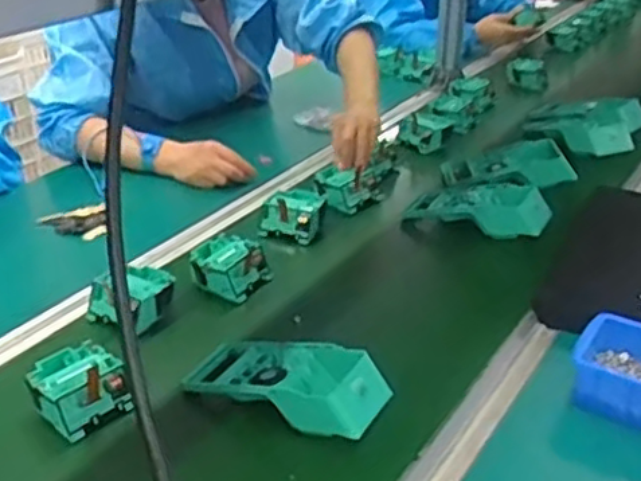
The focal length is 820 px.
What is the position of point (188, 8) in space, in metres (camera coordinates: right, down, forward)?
(-0.213, -0.375, 1.322)

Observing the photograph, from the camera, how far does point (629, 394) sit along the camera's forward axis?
0.729 meters

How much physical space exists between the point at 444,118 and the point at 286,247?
0.423 metres

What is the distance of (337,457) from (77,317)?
13.41 inches

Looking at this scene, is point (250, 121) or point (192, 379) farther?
point (250, 121)

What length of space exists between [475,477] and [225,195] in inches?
23.97

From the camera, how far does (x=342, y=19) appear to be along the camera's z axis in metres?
1.285

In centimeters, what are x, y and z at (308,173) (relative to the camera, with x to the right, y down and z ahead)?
(-1.7, -9.5, 116.5)

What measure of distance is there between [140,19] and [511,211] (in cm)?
64.7

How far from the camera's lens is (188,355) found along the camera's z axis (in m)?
0.804

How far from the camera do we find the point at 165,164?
1.201 metres

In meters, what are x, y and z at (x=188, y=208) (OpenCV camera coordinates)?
(-0.195, -0.047, 1.205)

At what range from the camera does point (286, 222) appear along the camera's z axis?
104.6 cm

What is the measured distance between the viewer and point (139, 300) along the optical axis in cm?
84.8

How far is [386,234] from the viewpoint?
107.9 cm

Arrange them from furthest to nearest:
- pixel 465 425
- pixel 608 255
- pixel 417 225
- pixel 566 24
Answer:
1. pixel 566 24
2. pixel 417 225
3. pixel 608 255
4. pixel 465 425

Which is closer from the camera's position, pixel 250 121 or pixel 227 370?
pixel 227 370

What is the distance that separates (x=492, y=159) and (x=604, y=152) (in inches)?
6.83

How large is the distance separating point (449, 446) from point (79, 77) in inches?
32.51

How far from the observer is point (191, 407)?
761 mm

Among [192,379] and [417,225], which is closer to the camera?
[192,379]

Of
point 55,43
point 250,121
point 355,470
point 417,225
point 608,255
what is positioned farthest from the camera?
point 250,121

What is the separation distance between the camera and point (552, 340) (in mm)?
856
